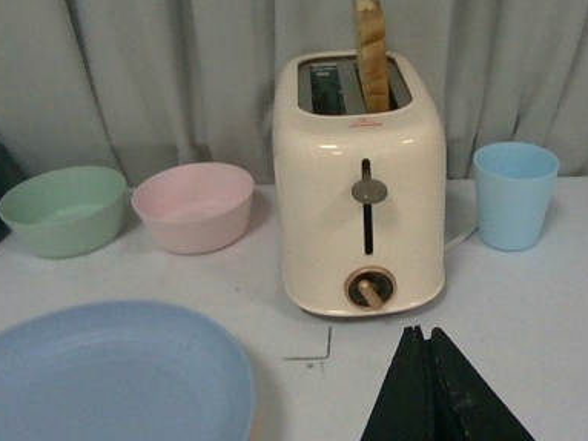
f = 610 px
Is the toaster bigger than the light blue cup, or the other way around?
the toaster
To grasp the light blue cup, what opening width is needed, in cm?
6.5 cm
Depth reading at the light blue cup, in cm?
56.5 cm
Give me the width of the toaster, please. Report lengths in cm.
12.5 cm
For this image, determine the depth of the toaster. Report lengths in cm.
42.7 cm
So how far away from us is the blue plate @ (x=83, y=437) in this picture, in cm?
39.2 cm
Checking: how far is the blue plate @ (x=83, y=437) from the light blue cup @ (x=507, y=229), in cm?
38.3 cm
